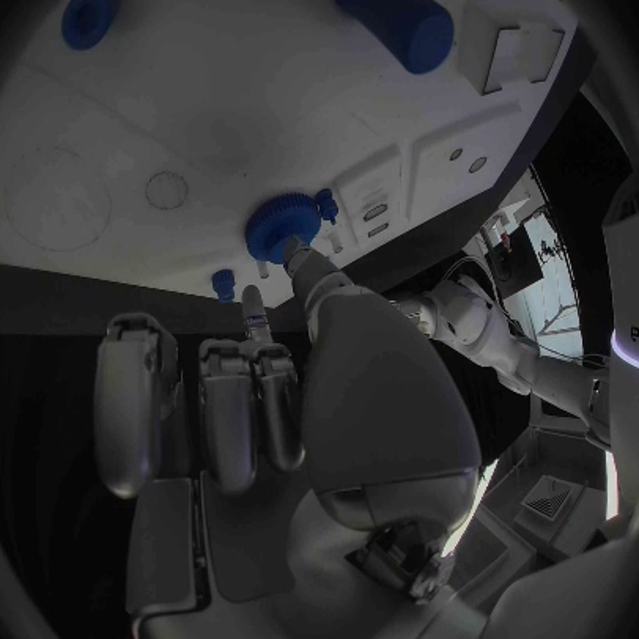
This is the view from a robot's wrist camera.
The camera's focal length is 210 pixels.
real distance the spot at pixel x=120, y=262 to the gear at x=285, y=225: 0.118m.
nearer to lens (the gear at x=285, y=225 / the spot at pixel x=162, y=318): The gear at x=285, y=225.
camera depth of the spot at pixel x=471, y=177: 0.180m.
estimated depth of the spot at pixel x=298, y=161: 0.112m.
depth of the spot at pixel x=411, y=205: 0.200m.
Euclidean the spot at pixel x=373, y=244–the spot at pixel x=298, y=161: 0.186m.
